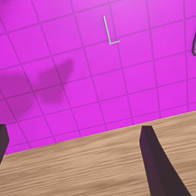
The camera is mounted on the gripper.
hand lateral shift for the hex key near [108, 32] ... Right by 0.033m
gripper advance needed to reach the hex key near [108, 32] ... 0.204m
